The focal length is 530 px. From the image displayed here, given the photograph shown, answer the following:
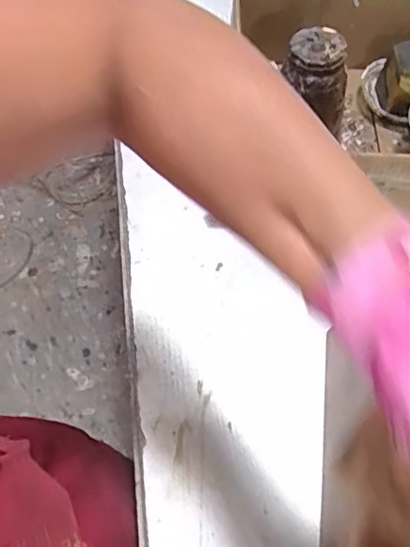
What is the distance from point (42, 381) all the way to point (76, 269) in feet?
1.043

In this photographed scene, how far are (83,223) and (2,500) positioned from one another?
1.383 m

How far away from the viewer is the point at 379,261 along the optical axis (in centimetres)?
19.7

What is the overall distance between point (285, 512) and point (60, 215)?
127.6cm

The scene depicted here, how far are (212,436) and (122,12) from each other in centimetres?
39.2

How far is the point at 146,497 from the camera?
0.490 meters

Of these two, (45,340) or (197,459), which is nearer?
(197,459)

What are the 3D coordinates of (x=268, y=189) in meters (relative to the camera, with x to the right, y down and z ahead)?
(0.026, -0.035, 0.218)

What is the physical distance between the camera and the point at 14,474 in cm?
26.4

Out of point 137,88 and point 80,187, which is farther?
point 80,187

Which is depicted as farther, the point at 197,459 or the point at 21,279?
the point at 21,279

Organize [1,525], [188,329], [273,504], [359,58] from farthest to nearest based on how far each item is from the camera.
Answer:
[359,58], [188,329], [273,504], [1,525]

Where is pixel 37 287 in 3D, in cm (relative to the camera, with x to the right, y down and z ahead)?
(-47.4, 3.8, 151.6)

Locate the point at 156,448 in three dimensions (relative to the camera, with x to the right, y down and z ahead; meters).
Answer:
(-0.045, 0.161, 0.508)

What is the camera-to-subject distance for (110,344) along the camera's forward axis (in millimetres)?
1447

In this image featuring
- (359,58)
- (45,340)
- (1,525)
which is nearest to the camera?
(1,525)

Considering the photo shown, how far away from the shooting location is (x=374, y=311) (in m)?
0.191

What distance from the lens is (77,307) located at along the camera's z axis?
1.510m

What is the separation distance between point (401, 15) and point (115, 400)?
1.101 m

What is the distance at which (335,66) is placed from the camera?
507 mm

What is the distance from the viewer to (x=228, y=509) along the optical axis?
0.487 m

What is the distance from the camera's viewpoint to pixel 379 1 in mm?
619

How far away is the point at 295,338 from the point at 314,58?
279 millimetres
